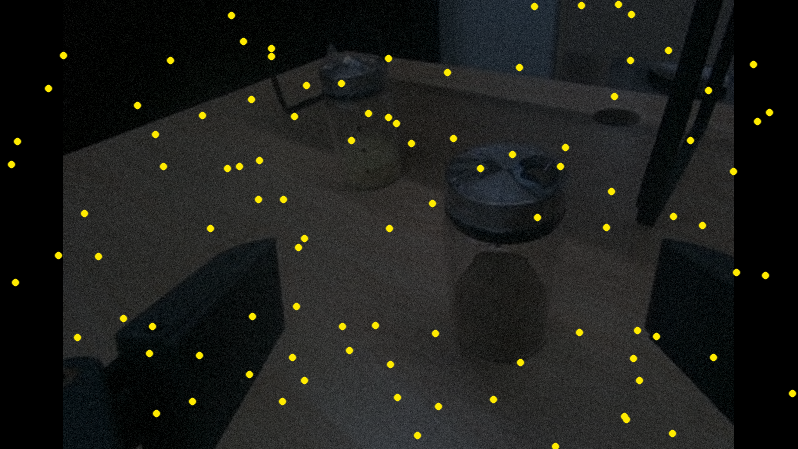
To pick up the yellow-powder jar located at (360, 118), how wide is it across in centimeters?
Roughly 6.6 cm
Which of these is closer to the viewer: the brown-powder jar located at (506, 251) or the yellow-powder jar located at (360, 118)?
The brown-powder jar
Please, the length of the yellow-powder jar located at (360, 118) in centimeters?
Roughly 13.0 cm
